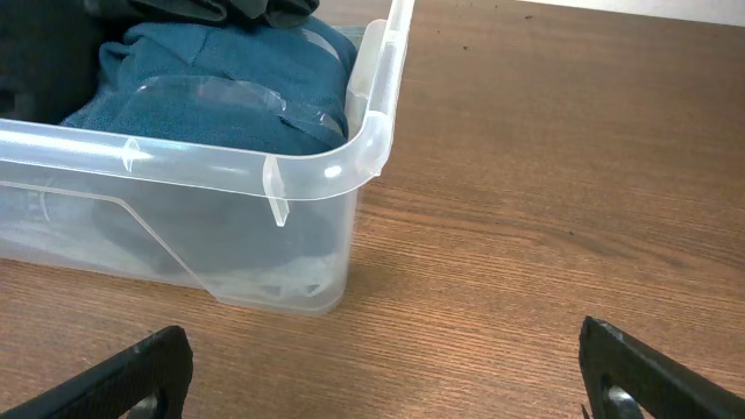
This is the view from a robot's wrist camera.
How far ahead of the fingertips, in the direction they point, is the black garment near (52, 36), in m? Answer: ~0.128 metres
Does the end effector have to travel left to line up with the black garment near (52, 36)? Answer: yes
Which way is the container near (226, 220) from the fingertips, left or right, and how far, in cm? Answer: left by 5.9 centimetres
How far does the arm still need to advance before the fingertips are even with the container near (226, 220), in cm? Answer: ~6.6 centimetres
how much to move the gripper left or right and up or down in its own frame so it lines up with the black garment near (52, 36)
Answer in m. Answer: left by 0.156 metres, then up by 0.071 metres
